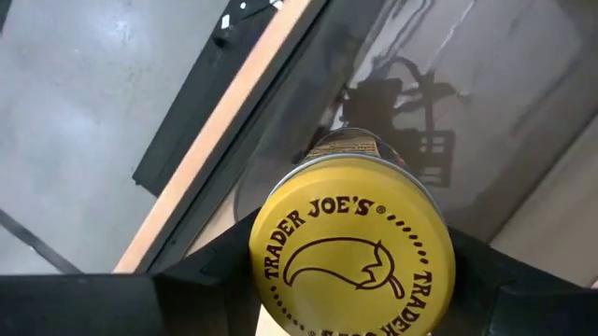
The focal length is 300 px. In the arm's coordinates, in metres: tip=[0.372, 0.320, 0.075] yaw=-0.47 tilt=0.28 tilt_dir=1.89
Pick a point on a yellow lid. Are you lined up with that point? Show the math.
Yellow lid: pixel (350, 257)
Where the gripper would land: (329, 223)
Offset right in the picture ≈ 0.009 m
Offset up in the picture ≈ 0.006 m, after correcting for the viewing angle (in raw pixels, the point is below the landing spot)
Picture right, in the arm's axes = (cos(yaw), sin(yaw)) = (cos(-0.47), sin(-0.47)) = (0.892, -0.453)
Picture up, in the arm's axes = (-sin(yaw), cos(yaw)) = (0.453, 0.892)
Move = offset right × picture right + offset up × picture up = 0.009 × (0.892, -0.453) + 0.006 × (0.453, 0.892) = (0.011, 0.001) m
Target = tip + move = (0.372, 0.320) + (0.011, 0.001) = (0.383, 0.321) m
Length of the move = √(0.011² + 0.001²) = 0.011 m
Lined up (within 0.02 m)? 0.011 < 0.02, so yes
